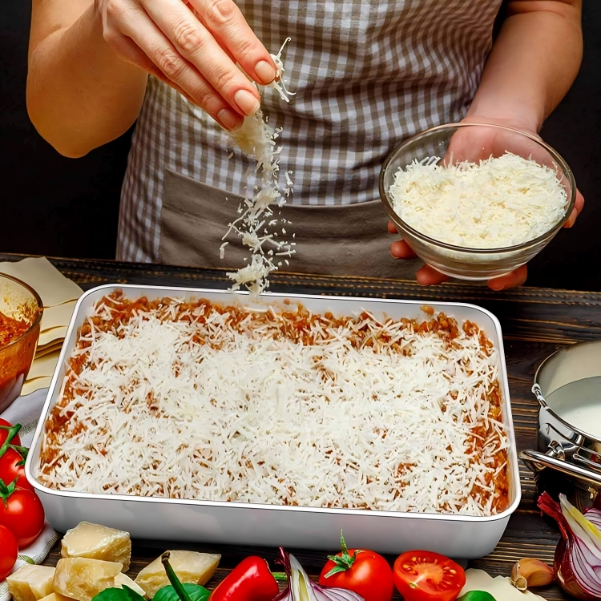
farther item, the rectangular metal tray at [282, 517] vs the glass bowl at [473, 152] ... The glass bowl.
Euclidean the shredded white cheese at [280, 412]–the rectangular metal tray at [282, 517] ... 9.8 centimeters.
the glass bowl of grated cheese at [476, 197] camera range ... 88.2 centimeters.
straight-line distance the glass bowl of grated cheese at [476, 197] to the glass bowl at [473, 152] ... 5.9 centimeters.
